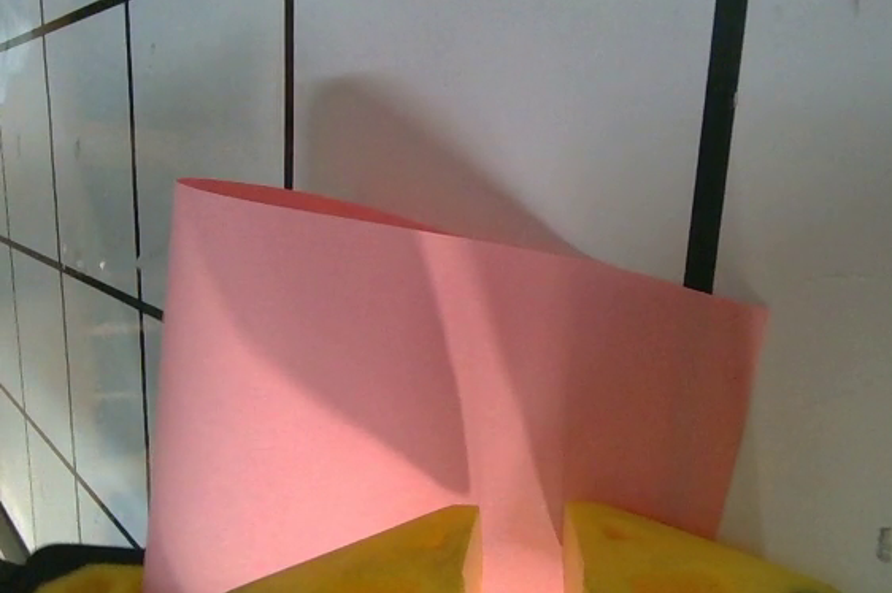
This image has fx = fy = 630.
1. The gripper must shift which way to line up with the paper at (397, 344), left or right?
left
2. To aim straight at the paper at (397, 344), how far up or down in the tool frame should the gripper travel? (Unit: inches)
up: 0.9
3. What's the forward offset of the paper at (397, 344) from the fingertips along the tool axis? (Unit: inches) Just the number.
0.6
